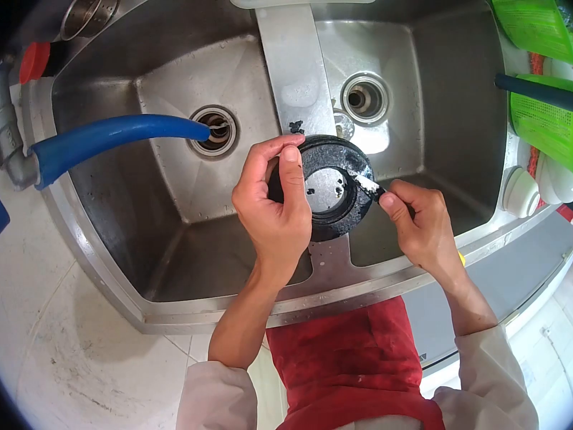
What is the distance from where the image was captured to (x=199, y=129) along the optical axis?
0.209m

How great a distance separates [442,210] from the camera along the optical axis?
183mm

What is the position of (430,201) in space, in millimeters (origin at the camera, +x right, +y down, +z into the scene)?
(143, -14, 186)

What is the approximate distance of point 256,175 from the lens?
18.3cm

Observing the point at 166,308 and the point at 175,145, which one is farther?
the point at 175,145

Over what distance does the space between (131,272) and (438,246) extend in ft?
1.482

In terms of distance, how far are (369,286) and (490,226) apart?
0.274 meters

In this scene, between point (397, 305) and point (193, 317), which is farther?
point (397, 305)

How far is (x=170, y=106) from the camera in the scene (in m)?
0.406

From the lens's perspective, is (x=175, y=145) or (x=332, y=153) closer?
(x=332, y=153)

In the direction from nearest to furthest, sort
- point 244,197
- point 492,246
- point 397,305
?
point 244,197 < point 492,246 < point 397,305

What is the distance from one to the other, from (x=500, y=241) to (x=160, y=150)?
778 mm

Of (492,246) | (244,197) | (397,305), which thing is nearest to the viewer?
(244,197)

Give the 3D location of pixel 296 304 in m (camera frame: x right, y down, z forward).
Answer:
(0.013, 0.134, 0.313)

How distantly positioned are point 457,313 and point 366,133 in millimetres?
787

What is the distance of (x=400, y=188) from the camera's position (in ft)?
0.684

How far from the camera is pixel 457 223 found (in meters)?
0.301

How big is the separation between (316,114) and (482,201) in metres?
0.372

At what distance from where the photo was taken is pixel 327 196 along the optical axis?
0.236 metres

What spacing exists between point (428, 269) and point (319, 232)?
5.03 inches

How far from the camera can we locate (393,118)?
441mm

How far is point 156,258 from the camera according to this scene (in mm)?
388

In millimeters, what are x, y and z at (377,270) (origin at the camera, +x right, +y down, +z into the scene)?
(132, 82, 297)
